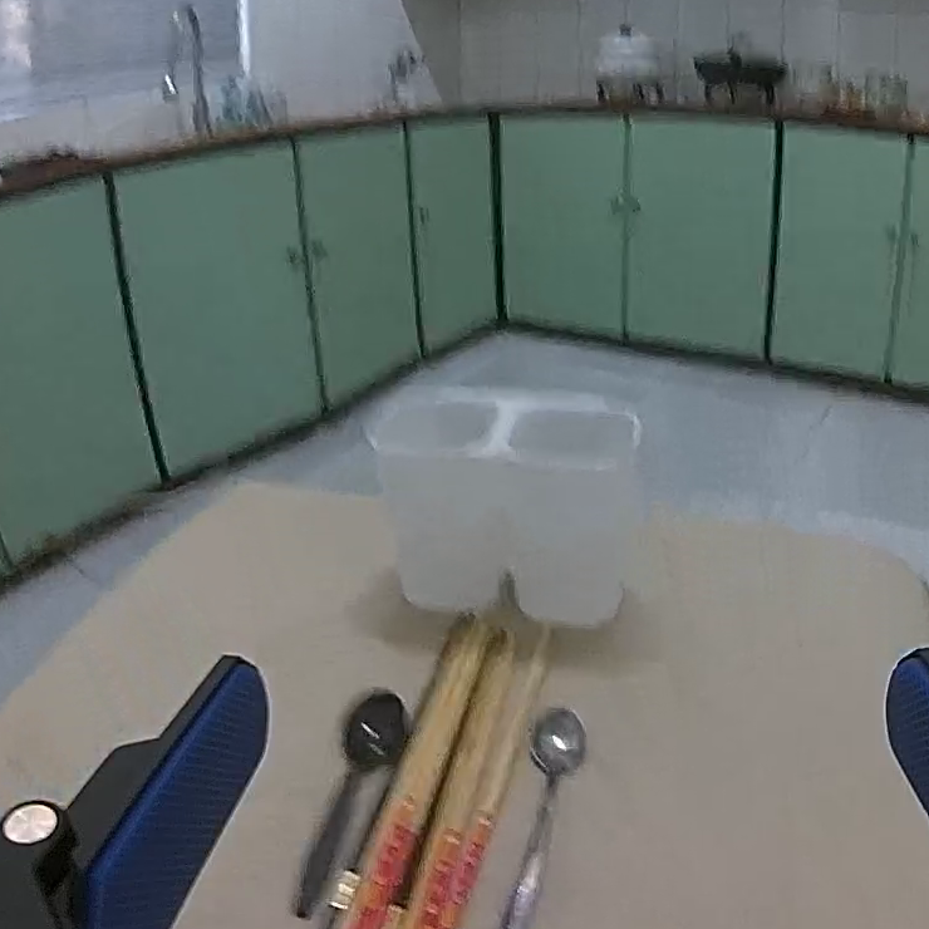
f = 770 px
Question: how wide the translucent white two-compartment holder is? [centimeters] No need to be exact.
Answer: 15 cm

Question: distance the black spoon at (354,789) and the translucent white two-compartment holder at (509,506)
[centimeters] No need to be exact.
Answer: 17 cm

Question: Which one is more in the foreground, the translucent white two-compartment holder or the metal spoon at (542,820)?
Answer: The metal spoon

